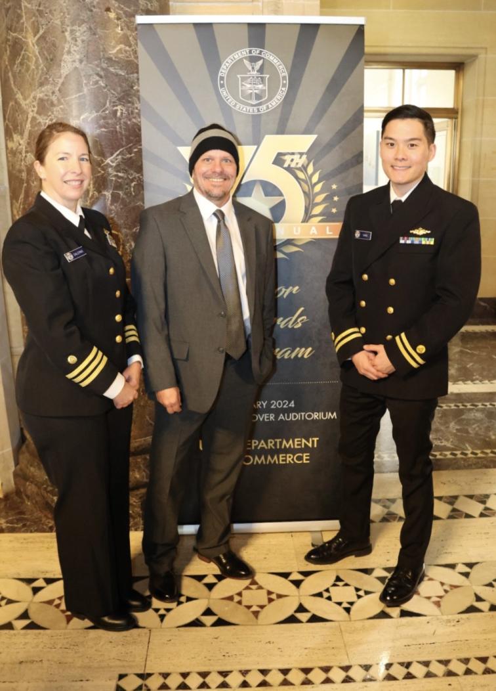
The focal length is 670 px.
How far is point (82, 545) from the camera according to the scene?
7.46 feet

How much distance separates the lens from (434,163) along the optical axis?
26.0 ft

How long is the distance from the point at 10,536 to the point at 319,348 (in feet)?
5.41

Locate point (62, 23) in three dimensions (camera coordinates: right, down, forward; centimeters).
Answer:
(-76, -132, 276)

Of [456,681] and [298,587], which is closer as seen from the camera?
[456,681]

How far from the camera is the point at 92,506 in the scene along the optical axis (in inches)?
88.3

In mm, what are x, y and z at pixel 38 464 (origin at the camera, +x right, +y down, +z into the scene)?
(-1032, 586, 3322)

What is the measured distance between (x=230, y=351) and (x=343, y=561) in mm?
1056

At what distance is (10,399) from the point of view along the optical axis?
3637mm

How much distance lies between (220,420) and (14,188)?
1449 mm

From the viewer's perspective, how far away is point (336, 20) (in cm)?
260

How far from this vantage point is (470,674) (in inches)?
85.7

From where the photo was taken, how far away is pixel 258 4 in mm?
3156

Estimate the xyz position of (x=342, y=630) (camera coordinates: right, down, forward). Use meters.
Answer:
(0.33, 1.01, 2.39)

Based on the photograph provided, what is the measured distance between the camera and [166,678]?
7.11ft

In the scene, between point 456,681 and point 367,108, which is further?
point 367,108

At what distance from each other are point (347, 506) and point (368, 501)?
88mm

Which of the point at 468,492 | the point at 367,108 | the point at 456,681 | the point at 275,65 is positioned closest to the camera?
the point at 456,681

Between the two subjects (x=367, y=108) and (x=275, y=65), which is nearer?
(x=275, y=65)

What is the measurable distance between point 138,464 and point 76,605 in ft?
3.10

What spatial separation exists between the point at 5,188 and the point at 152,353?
1.82m

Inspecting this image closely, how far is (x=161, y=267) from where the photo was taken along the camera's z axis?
240 cm

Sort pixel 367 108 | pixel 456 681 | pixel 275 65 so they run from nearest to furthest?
1. pixel 456 681
2. pixel 275 65
3. pixel 367 108
